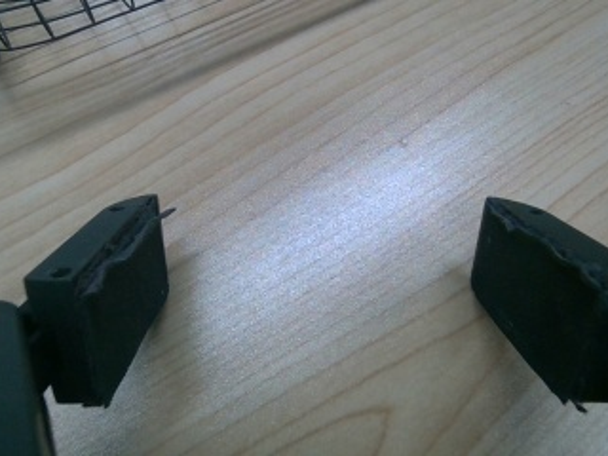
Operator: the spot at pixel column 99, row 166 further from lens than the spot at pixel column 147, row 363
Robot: yes
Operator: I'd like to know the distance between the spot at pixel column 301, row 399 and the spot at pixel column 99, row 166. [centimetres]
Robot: 8.4 centimeters
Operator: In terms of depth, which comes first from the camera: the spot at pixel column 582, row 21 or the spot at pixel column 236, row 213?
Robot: the spot at pixel column 236, row 213
